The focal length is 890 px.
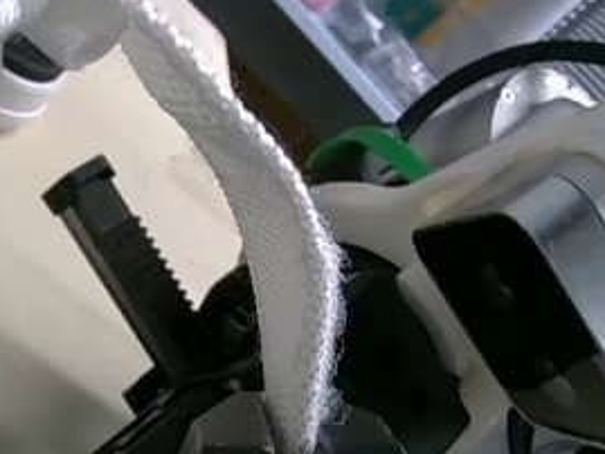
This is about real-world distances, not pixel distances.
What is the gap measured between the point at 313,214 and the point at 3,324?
0.18m

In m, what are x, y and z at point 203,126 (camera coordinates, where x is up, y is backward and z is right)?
(0.009, -0.080, -0.009)

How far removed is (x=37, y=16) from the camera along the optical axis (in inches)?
2.87

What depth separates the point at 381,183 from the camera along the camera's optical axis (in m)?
0.20

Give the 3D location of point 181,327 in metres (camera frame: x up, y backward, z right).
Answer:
(-0.020, -0.173, -0.024)

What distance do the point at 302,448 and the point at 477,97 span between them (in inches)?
6.17

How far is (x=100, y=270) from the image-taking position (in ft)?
0.58

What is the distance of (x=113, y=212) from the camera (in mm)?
177

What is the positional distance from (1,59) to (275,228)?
23.0 cm

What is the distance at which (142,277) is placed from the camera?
0.17m

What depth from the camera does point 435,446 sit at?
0.16m

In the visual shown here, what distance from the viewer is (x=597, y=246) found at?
4.62 inches

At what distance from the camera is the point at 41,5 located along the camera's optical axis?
7.2cm

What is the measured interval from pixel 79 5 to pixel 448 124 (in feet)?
0.52

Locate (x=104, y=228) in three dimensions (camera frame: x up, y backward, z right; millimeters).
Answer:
(0, -175, -40)

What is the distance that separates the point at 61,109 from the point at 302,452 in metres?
0.32

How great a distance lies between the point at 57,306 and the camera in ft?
0.88

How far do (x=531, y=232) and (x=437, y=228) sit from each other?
0.02 meters
